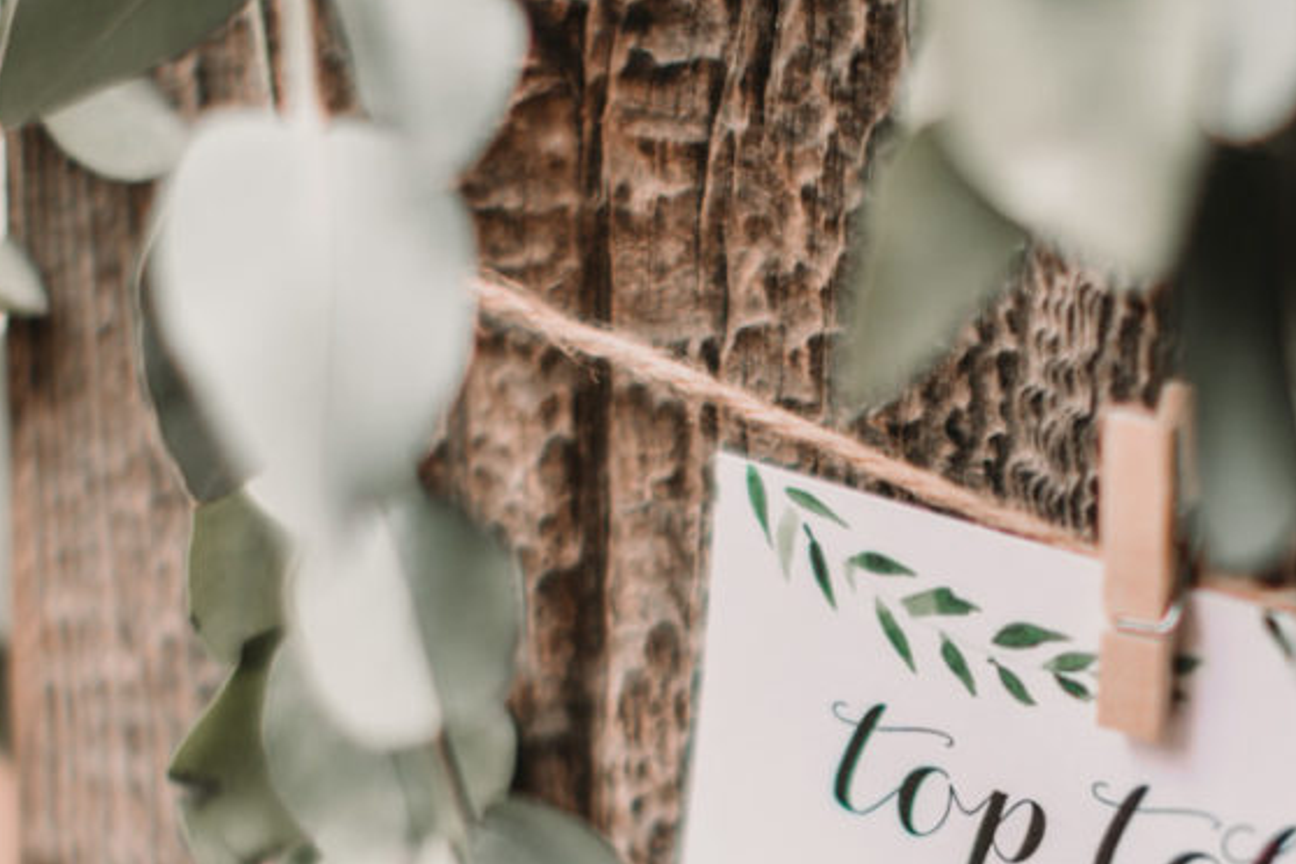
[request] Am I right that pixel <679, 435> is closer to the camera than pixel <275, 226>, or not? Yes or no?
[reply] no
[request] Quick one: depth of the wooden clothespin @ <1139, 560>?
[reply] 33.9 cm
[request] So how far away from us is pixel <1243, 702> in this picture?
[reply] 34.7 cm
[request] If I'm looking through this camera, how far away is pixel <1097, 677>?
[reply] 35.0 cm
